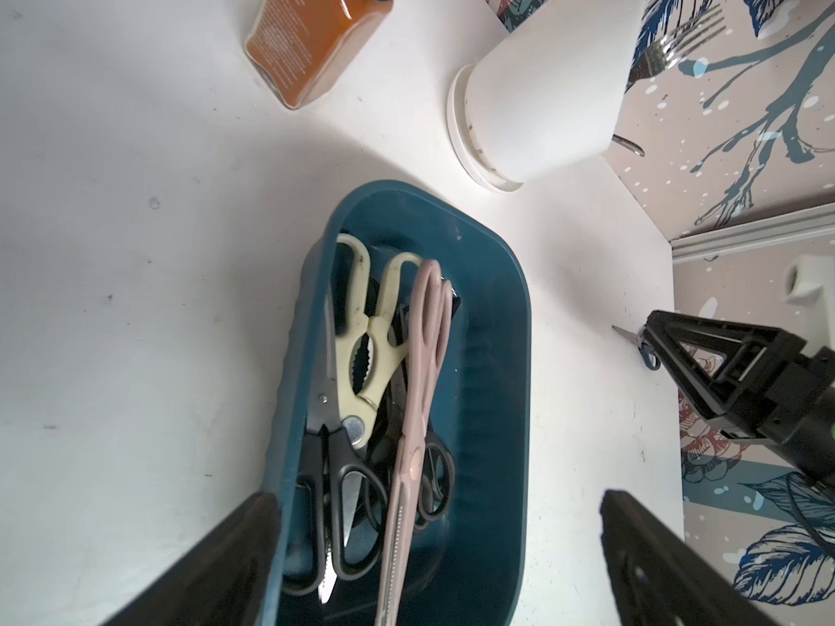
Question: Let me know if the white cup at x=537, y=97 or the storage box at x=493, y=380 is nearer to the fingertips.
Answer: the storage box

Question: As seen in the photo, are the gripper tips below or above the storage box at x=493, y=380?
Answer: below

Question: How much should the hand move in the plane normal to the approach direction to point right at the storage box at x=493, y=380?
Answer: right 4.0 cm, then down 8.3 cm

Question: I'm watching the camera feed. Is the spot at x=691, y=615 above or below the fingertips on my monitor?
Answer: below

